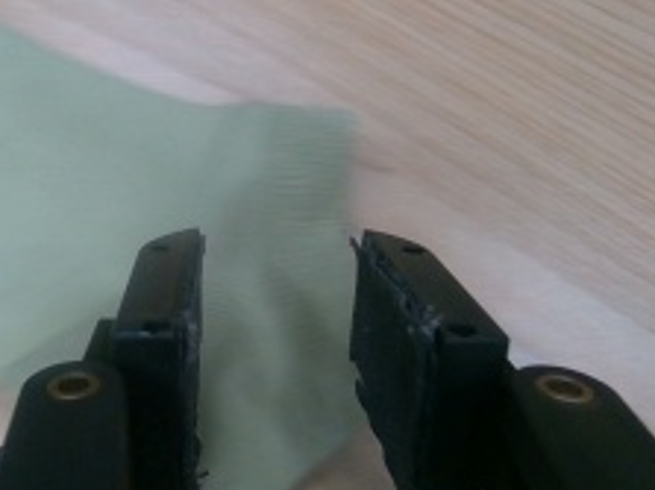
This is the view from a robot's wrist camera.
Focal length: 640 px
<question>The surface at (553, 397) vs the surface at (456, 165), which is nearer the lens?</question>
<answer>the surface at (553, 397)</answer>
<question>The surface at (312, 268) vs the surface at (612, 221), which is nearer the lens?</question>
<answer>the surface at (312, 268)</answer>
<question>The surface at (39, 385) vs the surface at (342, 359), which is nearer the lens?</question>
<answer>the surface at (39, 385)</answer>
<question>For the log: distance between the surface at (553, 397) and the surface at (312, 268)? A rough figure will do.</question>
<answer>0.06 metres</answer>
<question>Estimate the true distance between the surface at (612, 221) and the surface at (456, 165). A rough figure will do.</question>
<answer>0.04 metres</answer>
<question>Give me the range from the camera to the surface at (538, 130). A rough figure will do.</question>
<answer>0.16 metres</answer>
